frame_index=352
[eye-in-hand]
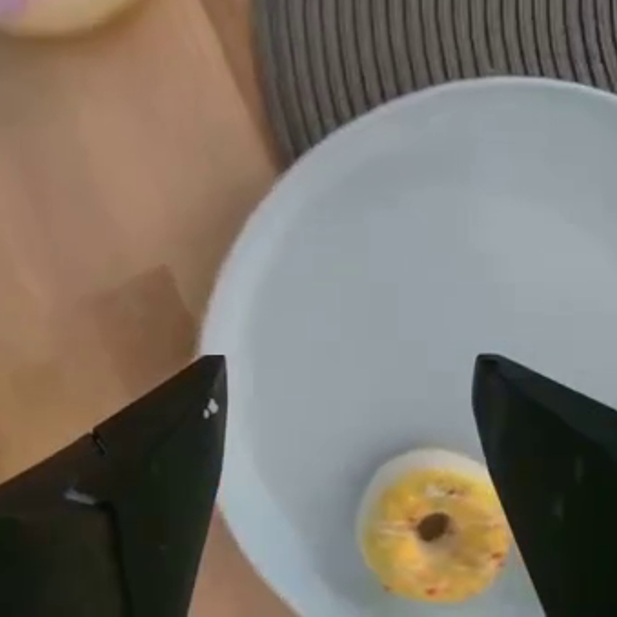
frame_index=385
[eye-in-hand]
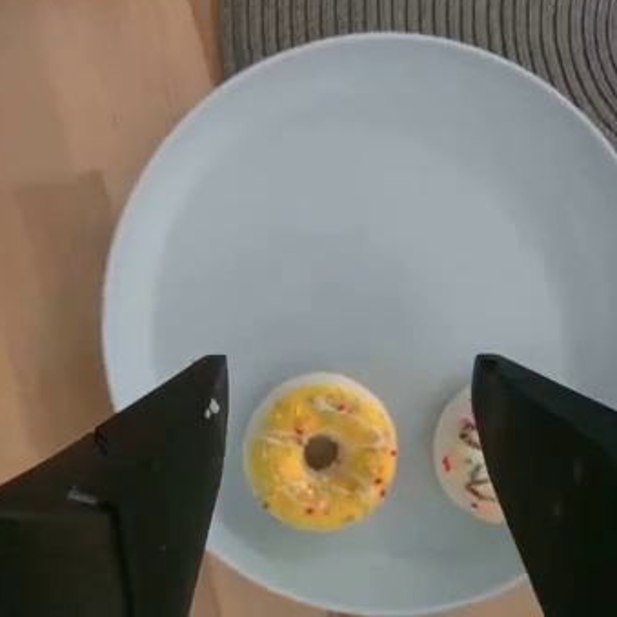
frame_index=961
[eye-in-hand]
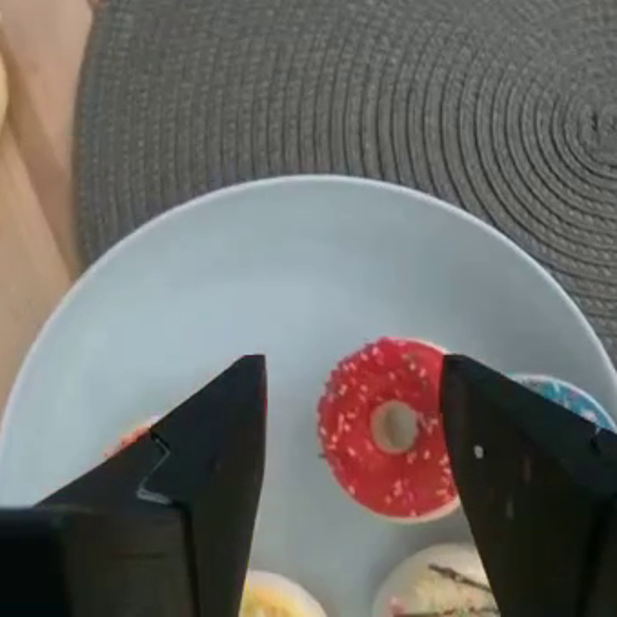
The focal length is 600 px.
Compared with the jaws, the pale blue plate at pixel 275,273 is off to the left.
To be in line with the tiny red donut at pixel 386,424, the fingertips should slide 1cm right.
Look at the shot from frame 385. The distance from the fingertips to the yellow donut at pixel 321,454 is 10cm.
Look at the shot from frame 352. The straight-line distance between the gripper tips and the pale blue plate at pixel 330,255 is 9cm.
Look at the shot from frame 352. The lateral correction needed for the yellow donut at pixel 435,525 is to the right.
